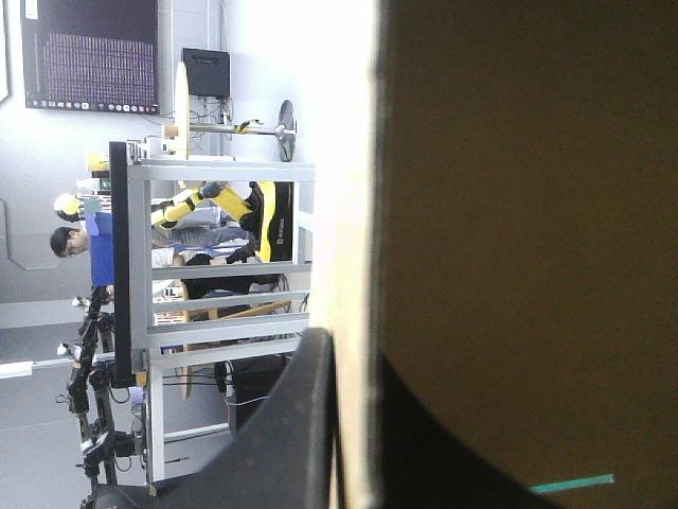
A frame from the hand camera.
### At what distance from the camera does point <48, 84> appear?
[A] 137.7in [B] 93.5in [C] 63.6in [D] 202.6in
D

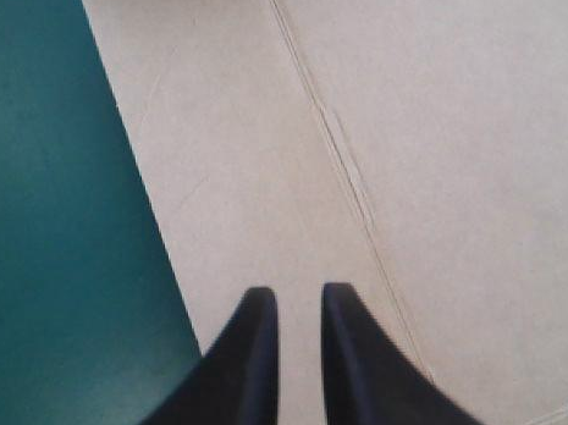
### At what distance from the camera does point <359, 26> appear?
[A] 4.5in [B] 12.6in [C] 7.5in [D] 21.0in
B

